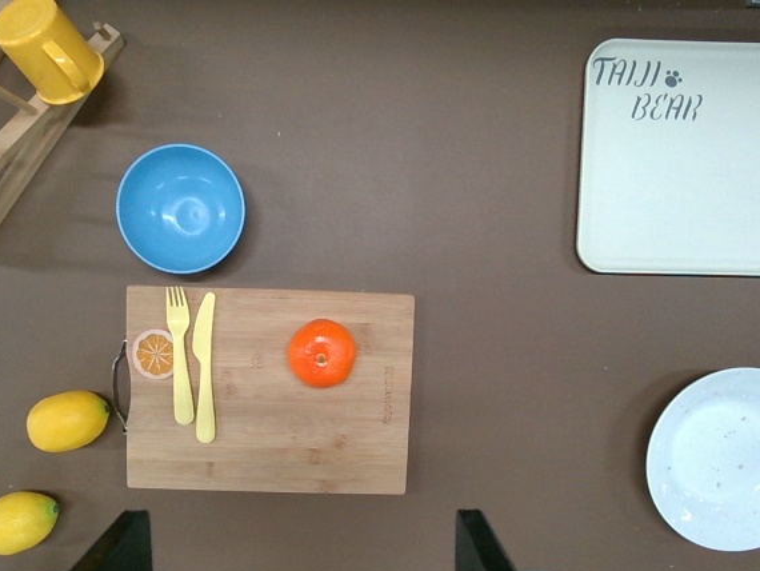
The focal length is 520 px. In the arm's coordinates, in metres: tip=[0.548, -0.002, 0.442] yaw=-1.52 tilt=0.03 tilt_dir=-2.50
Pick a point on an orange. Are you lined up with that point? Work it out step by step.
Orange: pixel (320, 354)
Spot straight below the gripper: (321, 343)
Gap right in the picture: about -0.002 m
Gap up in the picture: about -0.011 m
Picture right, in the arm's axes = (cos(yaw), sin(yaw)) = (cos(-1.52), sin(-1.52)) = (0.051, -0.999)
Picture up, in the arm's axes = (-sin(yaw), cos(yaw)) = (0.999, 0.051)
Move = gap right * picture right + gap up * picture up = -0.002 * (0.051, -0.999) + (-0.011) * (0.999, 0.051) = (-0.011, 0.001) m
Goal = tip + move = (0.548, -0.002) + (-0.011, 0.001) = (0.537, -0.001) m
Length of the move = sqrt((-0.011)^2 + 0.001^2) = 0.011 m
Lined up (within 0.02 m)? 0.011 < 0.02, so yes
